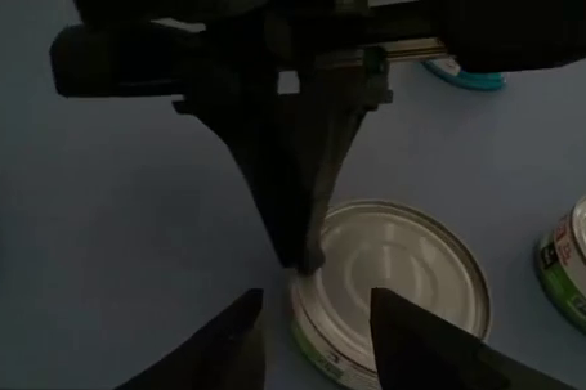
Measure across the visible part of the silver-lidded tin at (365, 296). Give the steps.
True span ≈ 8.4 cm
Edges: (295, 337), (461, 242)
Span in pixels = sqrt((461 - 295)^2 + (337 - 242)^2) = 191 px
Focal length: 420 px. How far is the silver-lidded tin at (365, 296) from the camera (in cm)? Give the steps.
Distance from the camera = focal length * true span / span in pixels = 420 * 8.4 / 191 = 18.5 cm
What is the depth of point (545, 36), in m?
0.095
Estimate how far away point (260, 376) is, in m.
0.091
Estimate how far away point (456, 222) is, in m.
0.247
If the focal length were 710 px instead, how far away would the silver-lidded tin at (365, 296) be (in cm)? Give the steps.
Distance from the camera = focal length * true span / span in pixels = 710 * 8.4 / 191 = 31.2 cm
